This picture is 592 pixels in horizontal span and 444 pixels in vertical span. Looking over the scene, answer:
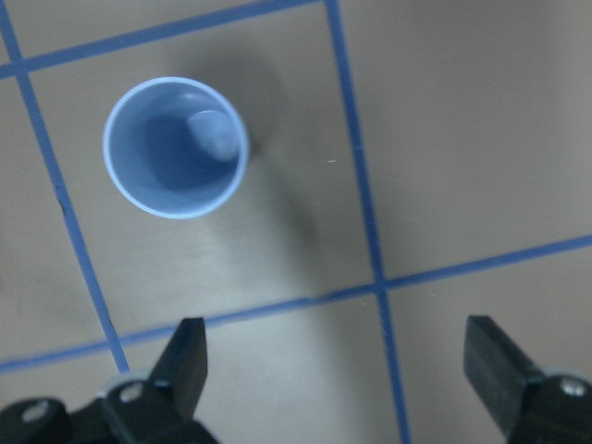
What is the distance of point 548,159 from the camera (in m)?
0.351

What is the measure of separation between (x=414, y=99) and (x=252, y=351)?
0.255 m

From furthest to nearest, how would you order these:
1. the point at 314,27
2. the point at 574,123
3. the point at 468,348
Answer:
the point at 574,123 → the point at 314,27 → the point at 468,348

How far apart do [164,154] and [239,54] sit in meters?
0.095

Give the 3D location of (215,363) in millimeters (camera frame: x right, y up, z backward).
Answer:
(-80, -130, -391)

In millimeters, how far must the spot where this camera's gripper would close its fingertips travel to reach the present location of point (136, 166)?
180

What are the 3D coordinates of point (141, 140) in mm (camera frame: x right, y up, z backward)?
(-107, 53, -284)

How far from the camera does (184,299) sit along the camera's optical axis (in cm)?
37.5

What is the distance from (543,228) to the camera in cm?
36.6

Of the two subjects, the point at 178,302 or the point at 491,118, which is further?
the point at 178,302

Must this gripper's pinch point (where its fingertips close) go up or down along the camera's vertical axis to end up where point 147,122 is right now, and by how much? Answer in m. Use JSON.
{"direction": "up", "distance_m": 0.104}

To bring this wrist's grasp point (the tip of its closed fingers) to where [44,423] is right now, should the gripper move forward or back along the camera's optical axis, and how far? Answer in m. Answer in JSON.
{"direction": "back", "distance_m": 0.069}

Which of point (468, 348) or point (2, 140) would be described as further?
point (2, 140)

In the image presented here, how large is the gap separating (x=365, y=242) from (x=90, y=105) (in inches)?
9.62

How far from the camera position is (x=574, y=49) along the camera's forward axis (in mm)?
331

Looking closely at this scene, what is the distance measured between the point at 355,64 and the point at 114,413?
29.8 centimetres

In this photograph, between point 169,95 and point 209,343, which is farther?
point 209,343

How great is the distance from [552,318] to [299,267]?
23.2 centimetres

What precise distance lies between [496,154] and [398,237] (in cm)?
10.3

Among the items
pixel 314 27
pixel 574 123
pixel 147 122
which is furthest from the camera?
pixel 574 123

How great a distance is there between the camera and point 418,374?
0.397 m

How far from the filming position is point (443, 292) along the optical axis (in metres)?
0.378

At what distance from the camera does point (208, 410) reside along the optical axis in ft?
1.319

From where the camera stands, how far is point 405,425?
411 millimetres

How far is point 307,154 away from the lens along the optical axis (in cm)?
34.6

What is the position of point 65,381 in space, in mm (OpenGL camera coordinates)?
(-216, -146, -392)

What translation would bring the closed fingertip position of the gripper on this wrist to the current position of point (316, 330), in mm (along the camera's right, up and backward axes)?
(0, -59, -225)
